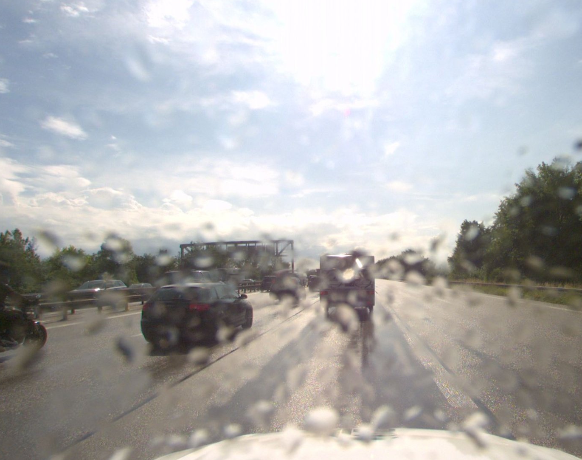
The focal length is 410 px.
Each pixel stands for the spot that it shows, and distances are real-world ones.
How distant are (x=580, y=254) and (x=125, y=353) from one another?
88.2 feet

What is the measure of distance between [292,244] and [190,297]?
6599 cm

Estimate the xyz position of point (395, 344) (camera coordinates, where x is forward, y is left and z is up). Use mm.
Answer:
(8445, -2271, -2433)

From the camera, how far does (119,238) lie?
7016 centimetres

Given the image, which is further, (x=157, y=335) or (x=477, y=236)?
(x=477, y=236)

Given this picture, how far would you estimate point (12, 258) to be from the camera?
45273 millimetres

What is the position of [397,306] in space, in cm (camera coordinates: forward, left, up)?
(1938, -525, -368)

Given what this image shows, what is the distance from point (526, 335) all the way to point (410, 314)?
20.1 ft

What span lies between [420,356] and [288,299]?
1645cm

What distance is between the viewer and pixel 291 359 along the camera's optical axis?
7.35 meters

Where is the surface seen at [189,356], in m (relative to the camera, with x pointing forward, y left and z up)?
(8.23, 1.91, -2.45)

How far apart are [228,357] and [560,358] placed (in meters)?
6.00

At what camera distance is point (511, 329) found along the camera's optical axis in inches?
400

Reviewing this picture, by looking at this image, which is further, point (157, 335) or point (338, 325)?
point (338, 325)

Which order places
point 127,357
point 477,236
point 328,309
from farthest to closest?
point 477,236
point 328,309
point 127,357

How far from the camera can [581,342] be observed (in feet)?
25.0

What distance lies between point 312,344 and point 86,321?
10604 millimetres

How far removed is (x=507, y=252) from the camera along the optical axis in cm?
3959

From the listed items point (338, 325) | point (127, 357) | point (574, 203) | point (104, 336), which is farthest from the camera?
point (574, 203)

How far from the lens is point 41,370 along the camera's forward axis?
25.0ft

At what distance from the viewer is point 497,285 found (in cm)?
2979

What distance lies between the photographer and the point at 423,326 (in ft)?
37.8

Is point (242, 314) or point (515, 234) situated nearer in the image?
point (242, 314)
